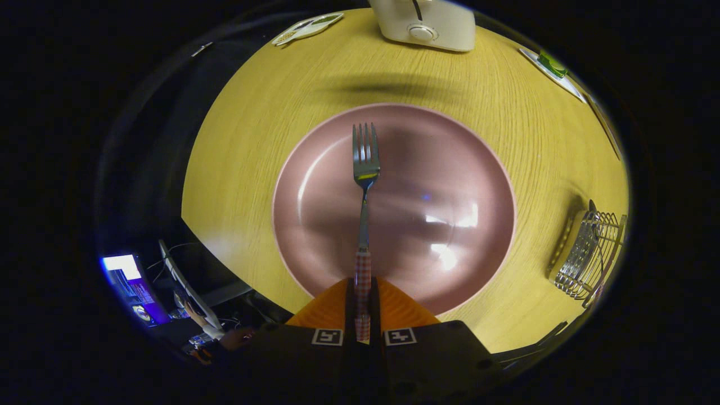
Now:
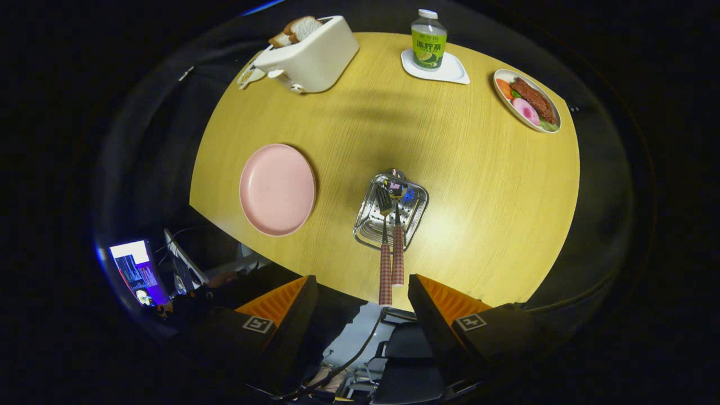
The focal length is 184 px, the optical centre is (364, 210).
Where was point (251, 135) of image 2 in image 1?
[302, 96]
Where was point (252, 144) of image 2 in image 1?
[305, 109]
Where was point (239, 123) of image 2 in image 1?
[275, 82]
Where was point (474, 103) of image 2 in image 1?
out of view
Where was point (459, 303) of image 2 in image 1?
on the gripper
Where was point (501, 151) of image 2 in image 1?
out of view
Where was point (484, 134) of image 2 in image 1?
out of view
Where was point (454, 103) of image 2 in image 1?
out of view
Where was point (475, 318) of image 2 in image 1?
on the gripper
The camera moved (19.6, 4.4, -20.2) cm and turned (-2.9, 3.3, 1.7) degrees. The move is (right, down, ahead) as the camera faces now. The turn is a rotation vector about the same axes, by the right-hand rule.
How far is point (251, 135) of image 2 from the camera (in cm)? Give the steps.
Match in image 1: (302, 96)
Lens distortion: too large to triangulate
Depth ≈ 37.3 cm
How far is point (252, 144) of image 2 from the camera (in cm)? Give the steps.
Match in image 1: (305, 109)
Lens distortion: too large to triangulate
Depth ≈ 37.3 cm
